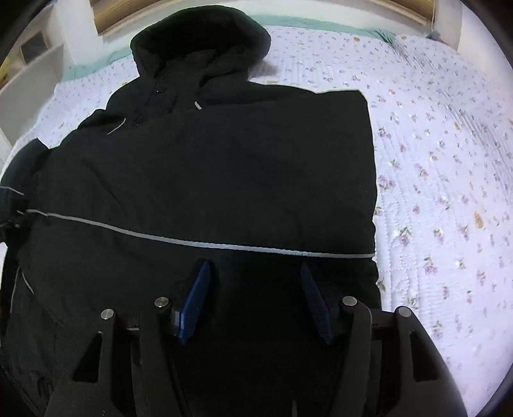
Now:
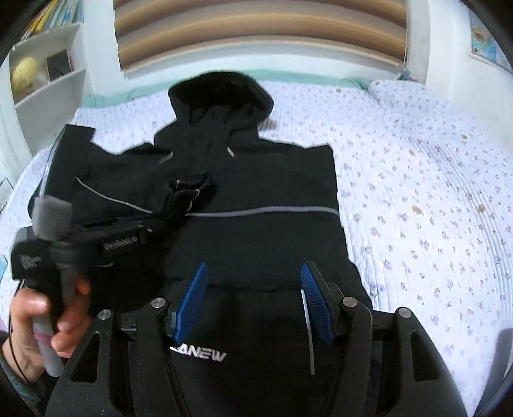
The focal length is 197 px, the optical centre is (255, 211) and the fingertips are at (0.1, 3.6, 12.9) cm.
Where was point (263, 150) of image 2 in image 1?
[255, 96]
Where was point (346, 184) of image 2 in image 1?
[386, 164]
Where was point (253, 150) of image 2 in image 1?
[238, 97]
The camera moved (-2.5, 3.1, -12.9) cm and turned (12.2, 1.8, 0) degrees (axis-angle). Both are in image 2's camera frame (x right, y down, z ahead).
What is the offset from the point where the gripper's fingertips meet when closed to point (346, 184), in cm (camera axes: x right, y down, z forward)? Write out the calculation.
In image 1: (386, 164)
Lens distortion: too large to triangulate
Depth ≈ 29.6 cm
Right of the camera ≈ 14.9 cm
Down from the camera ≈ -4.3 cm
Offset = (right, down, depth) - fingertips = (14.9, -4.3, 29.6) - (0.1, 3.6, 12.9) = (14.8, -7.9, 16.7) cm
Between the fingers? no
